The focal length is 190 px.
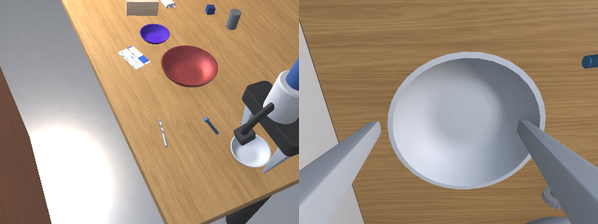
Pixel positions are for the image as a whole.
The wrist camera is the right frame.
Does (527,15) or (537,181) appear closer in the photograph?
(527,15)

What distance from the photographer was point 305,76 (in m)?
0.289

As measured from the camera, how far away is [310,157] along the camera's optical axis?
298 millimetres

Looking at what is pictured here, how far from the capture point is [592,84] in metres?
0.124

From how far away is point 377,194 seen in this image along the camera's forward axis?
167 mm

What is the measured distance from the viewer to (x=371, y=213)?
17.7cm

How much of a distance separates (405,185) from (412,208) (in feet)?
0.096

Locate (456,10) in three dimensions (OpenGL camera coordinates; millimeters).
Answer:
(4, 58, -106)

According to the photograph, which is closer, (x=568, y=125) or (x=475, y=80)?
(x=475, y=80)

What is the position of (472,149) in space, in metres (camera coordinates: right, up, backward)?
(0.017, -0.028, -0.139)

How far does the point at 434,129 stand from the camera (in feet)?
0.438

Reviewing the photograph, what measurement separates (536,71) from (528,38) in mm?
22

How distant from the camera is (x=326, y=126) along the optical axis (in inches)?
13.27

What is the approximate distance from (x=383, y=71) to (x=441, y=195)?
0.118 metres

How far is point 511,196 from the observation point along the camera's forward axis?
168mm

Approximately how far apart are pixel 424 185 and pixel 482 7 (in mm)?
141

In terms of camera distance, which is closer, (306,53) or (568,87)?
(568,87)

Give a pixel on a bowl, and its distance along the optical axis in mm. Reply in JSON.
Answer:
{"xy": [464, 120], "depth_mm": 131}
